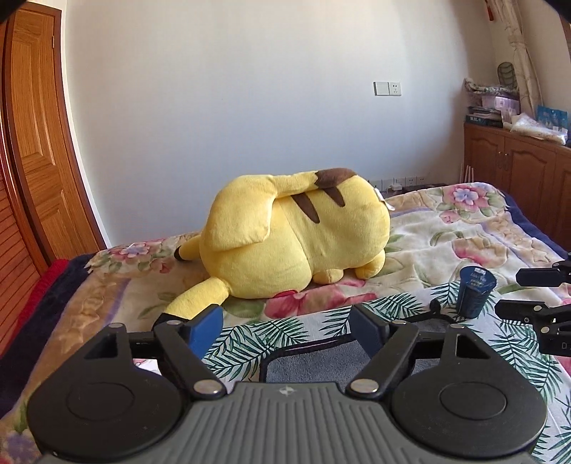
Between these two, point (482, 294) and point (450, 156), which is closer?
point (482, 294)

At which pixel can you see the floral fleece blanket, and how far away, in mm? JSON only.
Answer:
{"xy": [464, 232], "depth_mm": 602}

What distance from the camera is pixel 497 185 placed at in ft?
3.917

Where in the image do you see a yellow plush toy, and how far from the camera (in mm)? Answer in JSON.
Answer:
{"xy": [296, 232], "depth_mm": 488}

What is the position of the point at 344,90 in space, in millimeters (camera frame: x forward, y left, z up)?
(1246, -307, 856)

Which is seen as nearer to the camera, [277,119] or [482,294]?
[482,294]

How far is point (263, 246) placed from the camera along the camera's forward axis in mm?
462

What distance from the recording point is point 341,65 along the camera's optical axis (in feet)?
3.860

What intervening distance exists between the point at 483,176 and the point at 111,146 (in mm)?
2294

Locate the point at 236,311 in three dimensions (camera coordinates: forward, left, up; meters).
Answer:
(0.471, 0.095, -0.117)

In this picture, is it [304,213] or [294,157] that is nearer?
[304,213]

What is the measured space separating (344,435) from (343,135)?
1511 millimetres

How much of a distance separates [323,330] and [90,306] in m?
0.511

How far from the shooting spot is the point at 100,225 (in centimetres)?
143.4

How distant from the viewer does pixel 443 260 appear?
529 millimetres

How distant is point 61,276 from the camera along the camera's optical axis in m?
0.530

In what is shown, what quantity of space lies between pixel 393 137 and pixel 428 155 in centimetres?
27.4

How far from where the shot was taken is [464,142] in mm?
1397

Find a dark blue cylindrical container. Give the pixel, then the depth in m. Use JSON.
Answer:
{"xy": [476, 293], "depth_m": 0.320}

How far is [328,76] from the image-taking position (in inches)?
47.46
